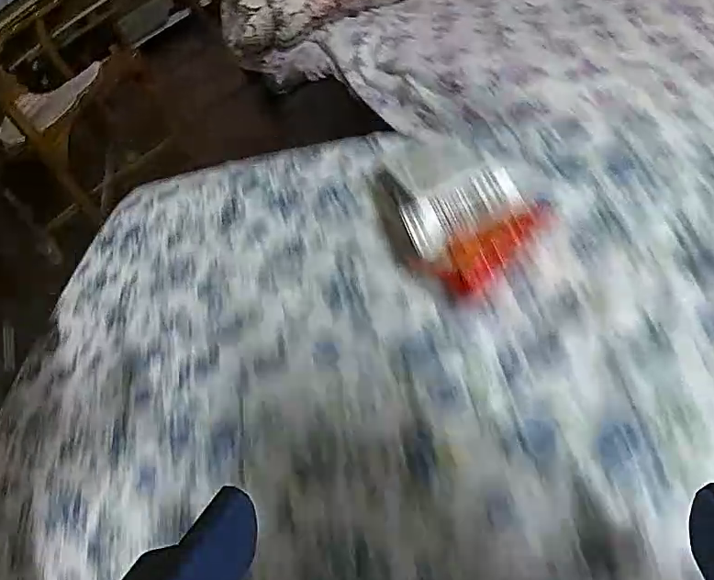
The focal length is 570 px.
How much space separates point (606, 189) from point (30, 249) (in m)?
1.95

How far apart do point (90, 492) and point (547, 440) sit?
222mm

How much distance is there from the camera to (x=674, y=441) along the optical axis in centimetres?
16.4

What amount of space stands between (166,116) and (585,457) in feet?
7.07

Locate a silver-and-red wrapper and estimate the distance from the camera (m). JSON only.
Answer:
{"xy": [464, 229], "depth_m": 0.227}

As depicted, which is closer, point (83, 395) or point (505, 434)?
point (505, 434)

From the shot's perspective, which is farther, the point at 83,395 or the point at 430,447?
the point at 83,395

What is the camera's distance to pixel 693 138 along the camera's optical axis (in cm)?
25.9

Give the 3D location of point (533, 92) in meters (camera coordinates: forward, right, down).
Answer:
(0.597, 0.192, -0.230)

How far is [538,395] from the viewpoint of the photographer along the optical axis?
0.649ft

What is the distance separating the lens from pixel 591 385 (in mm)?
191

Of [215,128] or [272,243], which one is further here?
[215,128]

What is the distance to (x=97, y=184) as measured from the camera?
159.1 centimetres

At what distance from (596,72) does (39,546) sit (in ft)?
2.25

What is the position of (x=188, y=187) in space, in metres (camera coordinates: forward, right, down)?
(0.411, -0.129, -0.077)

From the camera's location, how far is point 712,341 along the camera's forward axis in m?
0.18

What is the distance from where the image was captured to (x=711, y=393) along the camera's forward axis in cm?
16.8

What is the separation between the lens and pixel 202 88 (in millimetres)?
2120
